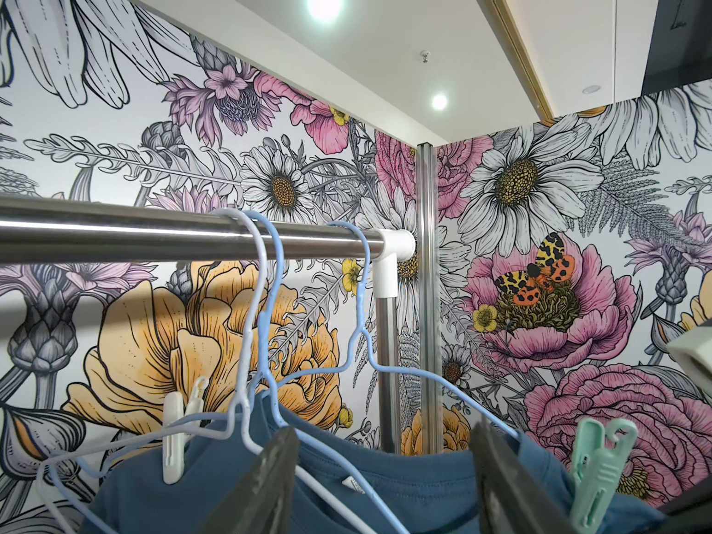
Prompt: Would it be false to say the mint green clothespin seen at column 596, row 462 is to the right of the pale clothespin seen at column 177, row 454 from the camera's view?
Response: no

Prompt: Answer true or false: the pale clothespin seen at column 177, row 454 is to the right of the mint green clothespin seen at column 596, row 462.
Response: false

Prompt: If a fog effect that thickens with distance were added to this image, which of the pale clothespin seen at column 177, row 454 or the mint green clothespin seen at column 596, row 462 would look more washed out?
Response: the pale clothespin

